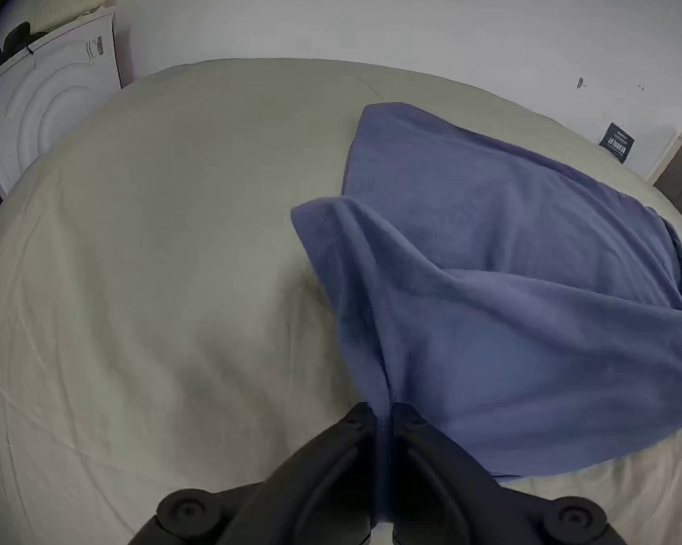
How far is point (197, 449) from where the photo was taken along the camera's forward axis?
0.106 metres

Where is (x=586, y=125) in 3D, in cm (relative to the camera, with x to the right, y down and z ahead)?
(86.1, -58.4, 60.3)

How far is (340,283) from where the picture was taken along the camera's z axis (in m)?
0.141

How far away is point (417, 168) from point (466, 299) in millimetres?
141

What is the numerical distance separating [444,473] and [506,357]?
0.340 ft

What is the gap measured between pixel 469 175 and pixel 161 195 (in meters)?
0.290

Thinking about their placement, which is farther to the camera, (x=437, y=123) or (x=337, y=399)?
(x=437, y=123)

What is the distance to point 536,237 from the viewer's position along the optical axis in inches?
7.43

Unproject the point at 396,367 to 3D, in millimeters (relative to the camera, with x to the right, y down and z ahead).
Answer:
(26, 46, 121)

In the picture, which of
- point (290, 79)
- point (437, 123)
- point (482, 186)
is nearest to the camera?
point (482, 186)

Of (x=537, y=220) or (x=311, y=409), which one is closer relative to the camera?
(x=311, y=409)

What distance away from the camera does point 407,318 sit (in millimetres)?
136

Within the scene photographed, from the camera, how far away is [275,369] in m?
0.133

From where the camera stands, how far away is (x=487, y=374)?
125 mm

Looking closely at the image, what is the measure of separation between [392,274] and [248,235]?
10.5 cm

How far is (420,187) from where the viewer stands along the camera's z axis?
0.701ft

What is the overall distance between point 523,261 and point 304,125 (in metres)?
0.275

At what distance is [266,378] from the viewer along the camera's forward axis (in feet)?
0.426

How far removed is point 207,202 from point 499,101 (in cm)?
76.2

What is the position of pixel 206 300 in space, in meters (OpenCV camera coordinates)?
(-0.083, 0.015, 0.154)

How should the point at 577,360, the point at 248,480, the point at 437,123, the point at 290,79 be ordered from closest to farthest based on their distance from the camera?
the point at 248,480, the point at 577,360, the point at 437,123, the point at 290,79

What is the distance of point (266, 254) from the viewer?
0.574 ft

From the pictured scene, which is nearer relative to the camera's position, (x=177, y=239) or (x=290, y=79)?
(x=177, y=239)
